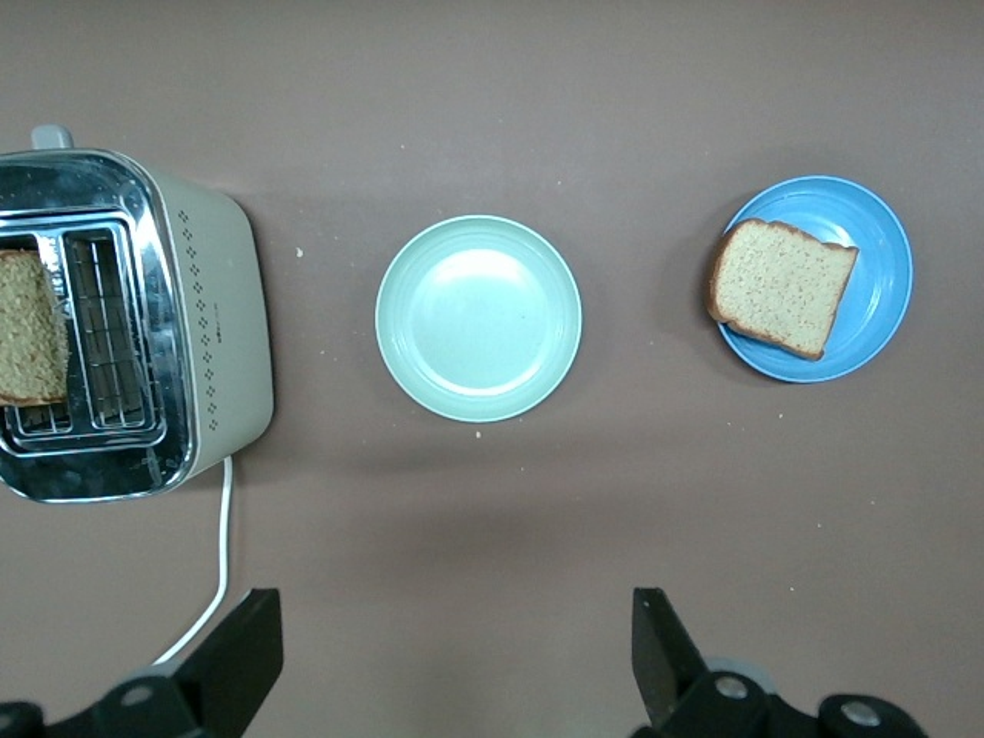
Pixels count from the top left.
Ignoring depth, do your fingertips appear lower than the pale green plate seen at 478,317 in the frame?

yes

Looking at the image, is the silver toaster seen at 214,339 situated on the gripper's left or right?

left

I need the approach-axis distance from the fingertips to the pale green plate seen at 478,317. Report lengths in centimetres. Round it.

43 cm

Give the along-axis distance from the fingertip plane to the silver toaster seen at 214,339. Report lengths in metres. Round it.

0.30 m

